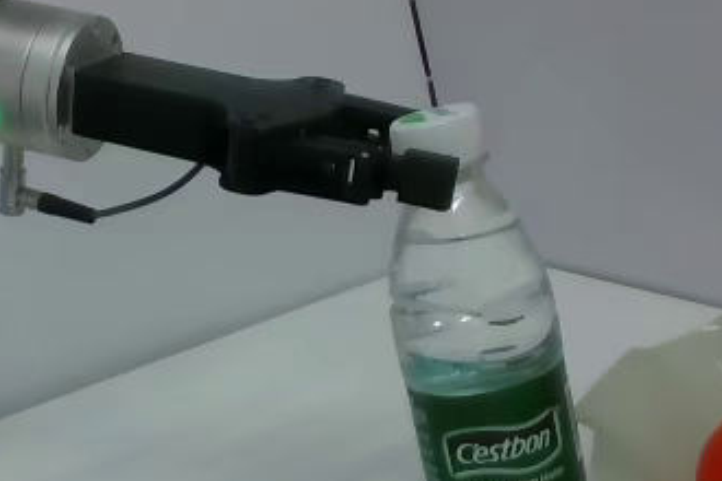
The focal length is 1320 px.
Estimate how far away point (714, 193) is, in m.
0.722
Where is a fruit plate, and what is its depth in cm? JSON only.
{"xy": [668, 394], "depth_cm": 55.0}
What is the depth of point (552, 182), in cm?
86.4
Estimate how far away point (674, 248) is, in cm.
77.0
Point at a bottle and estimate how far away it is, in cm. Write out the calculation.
Position in the image: (478, 337)
Endpoints: (400, 364), (559, 332)
Apparent span = sqrt((559 - 400)**2 + (364 - 332)**2) = 162 px
Actual span ~ 5.8 cm
Depth = focal length * actual span / apparent span = 1320 * 5.8 / 162 = 47.3 cm
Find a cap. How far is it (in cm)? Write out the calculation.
Position in the image: (449, 130)
Endpoints: (390, 132), (482, 132)
Apparent span = 482 - 390 = 92 px
Actual span ~ 3.2 cm
Depth = focal length * actual span / apparent span = 1320 * 3.2 / 92 = 45.9 cm
